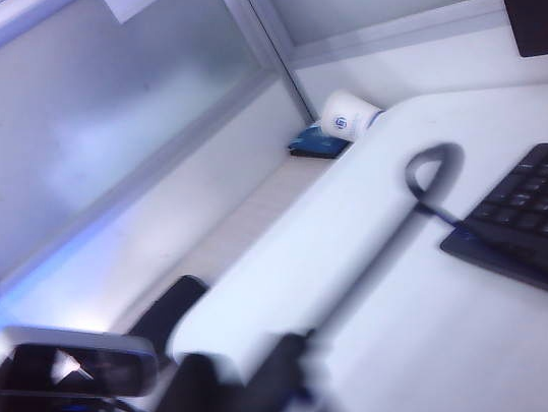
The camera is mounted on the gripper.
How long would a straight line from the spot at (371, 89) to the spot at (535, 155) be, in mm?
349 millimetres
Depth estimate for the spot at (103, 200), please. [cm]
68.8 centimetres
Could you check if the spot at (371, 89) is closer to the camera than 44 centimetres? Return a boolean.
False
